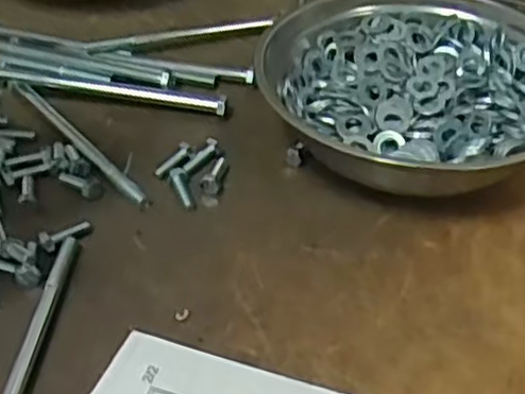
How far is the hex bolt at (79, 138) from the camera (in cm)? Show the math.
Endpoints: (18, 82), (146, 206)
Actual span ≈ 12.3 cm
Span in pixels = √((146 - 18)² + (206 - 82)²) = 178 px
Focal length ≈ 740 px
Depth = focal length · actual span / span in pixels = 740 · 12.3 / 178 = 51.1 cm
